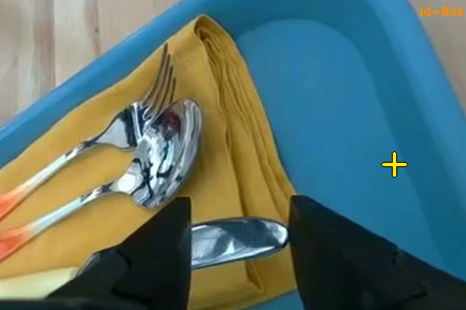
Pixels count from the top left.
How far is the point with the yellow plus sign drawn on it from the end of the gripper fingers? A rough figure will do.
about 6 cm
